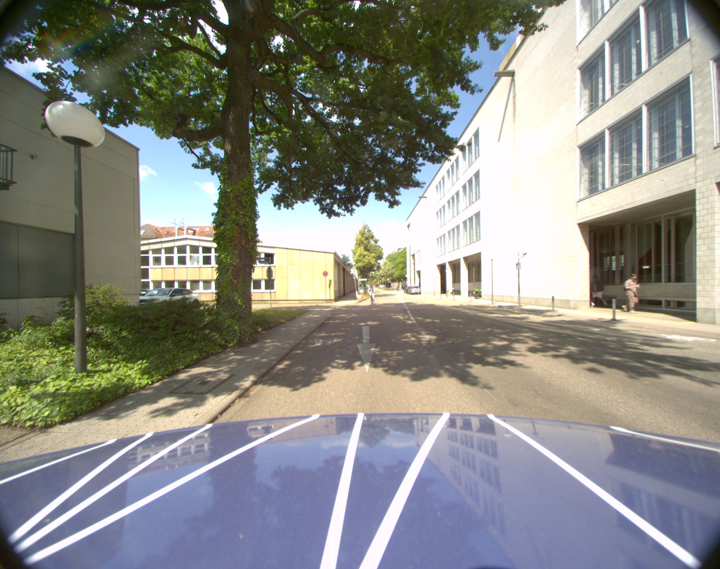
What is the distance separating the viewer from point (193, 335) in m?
5.36

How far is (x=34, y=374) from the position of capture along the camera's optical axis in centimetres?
375

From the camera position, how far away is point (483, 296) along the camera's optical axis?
24.9 m

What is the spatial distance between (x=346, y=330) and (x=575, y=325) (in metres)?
8.43

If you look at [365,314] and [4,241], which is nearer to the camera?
[4,241]

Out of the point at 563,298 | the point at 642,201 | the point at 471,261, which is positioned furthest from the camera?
the point at 471,261

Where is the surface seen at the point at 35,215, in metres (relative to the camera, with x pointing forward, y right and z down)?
(8.00, -10.32, -2.26)

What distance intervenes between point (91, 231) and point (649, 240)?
26.4 meters

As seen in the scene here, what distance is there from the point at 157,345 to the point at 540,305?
19.7 m

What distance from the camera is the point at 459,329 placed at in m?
8.67

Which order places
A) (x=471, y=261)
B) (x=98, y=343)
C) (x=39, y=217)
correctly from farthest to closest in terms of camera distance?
(x=471, y=261) → (x=39, y=217) → (x=98, y=343)

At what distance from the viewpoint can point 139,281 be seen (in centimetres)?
1165

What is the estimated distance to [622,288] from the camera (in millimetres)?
12277

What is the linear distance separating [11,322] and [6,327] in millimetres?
1193

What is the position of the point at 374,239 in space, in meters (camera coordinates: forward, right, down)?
(38.90, 1.98, -7.41)

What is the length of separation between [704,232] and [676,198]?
1.93m

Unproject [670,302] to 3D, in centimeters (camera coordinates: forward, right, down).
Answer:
(1214, 1482, 73)

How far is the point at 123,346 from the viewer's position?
15.9ft

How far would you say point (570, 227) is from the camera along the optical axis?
1425 centimetres

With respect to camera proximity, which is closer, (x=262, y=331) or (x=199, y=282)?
(x=262, y=331)

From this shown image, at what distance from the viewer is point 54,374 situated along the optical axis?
3532 millimetres

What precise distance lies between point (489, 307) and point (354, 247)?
23918 mm

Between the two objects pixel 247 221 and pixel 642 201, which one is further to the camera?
pixel 642 201
